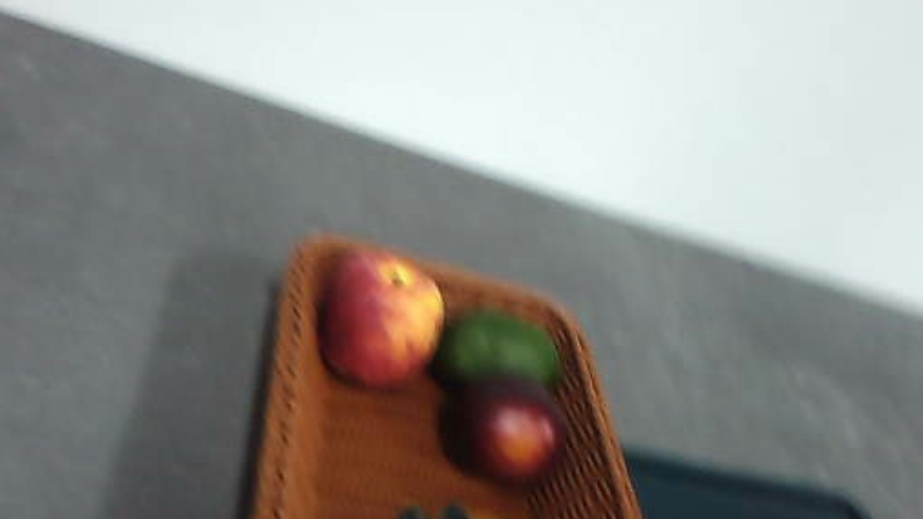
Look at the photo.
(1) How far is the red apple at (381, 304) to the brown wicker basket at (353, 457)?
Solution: Between the red apple at (381, 304) and the brown wicker basket at (353, 457), the distance is 8.4 cm.
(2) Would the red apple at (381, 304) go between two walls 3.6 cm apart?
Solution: No.
